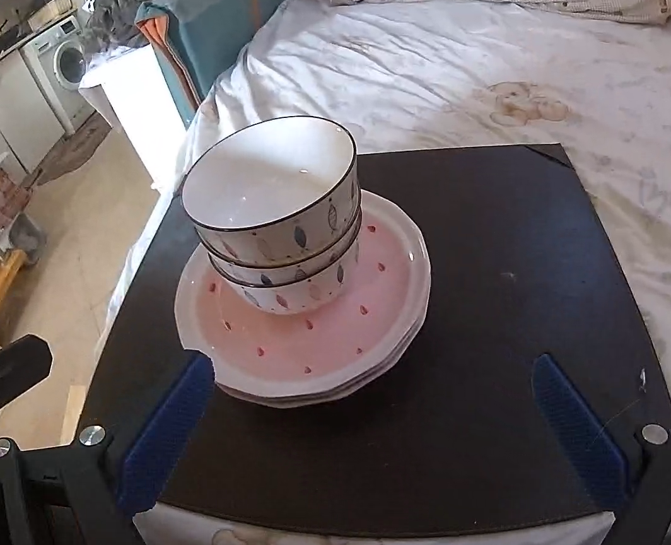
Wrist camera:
Prompt: Depth check: which is nearer the camera, point [417, 174] or point [168, 438]?
Response: point [168, 438]

Prompt: How far does point [611, 322] lie from the point of view of this shot?
Response: 9.9 in

Prompt: Range to point [58, 212]?
Response: 60.6 in

Prompt: How far back from the lens is point [521, 268]?
Response: 12.0 in

